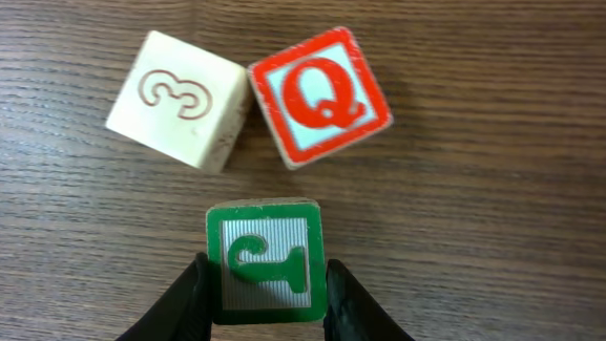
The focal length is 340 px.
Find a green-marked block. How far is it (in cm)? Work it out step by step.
Position in the image: (265, 231)
Edge pixels: (210, 263), (323, 258)
Span in the image = √((323 - 210)² + (263 - 258)²) = 113 px
Real span ≈ 2.9 cm
Distance = focal length × real span / span in the image = 340 × 2.9 / 113 = 8.7 cm
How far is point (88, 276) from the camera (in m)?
0.12
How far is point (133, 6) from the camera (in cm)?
12.5
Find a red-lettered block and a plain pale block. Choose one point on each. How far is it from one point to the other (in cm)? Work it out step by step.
Red-lettered block: at (326, 109), depth ≈ 9.0 cm
Plain pale block: at (183, 103), depth ≈ 9.1 cm
Offset in the image plane ≈ 3.8 cm
Depth offset = 9.1 - 9.0 = 0.1 cm
Distance = √(offset in the image plane² + depth offset²) = √(3.8² + 0.1²) = 3.8 cm
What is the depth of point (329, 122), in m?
0.09
